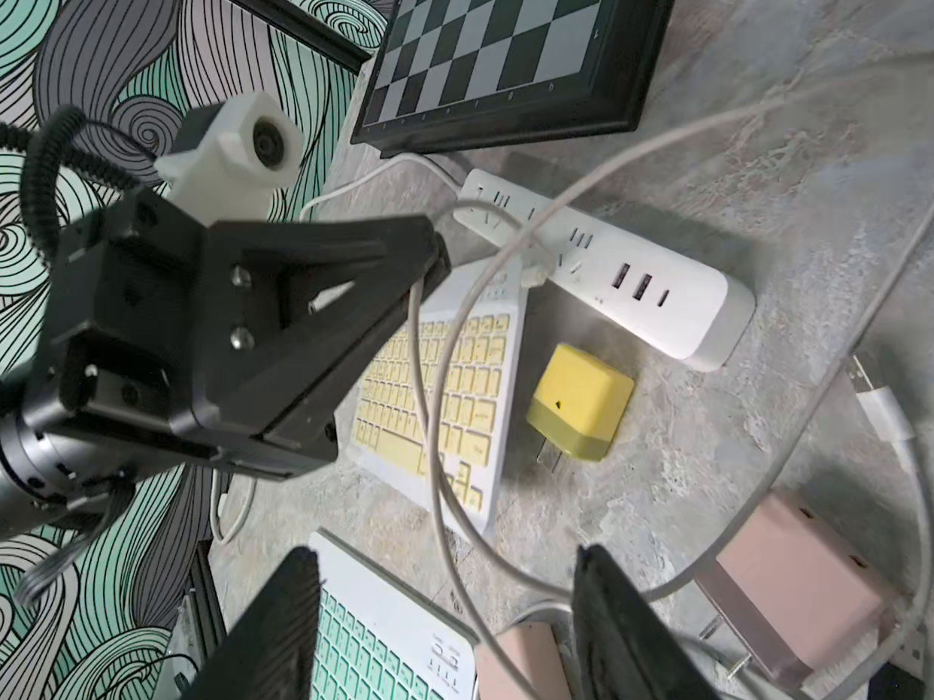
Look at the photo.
Q1. Sweeping a ruler's edge top-to-bottom across the picture, which object does it meet first, the plug at <535, 271> or the yellow charger at <579, 401>?
A1. the plug

Q2. If you rotated this photo by 180 degrees, would the plug at <535, 271> be the higher of the two, compared with the yellow charger at <579, 401>?
A2. no

